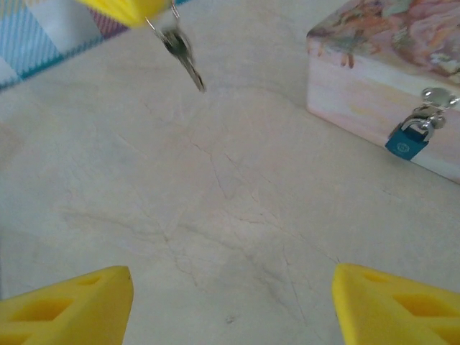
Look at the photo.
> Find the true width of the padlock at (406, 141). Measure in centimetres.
2.5 cm
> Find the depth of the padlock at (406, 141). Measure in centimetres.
23.2 cm
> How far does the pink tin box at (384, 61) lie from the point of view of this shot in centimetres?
21.6 cm
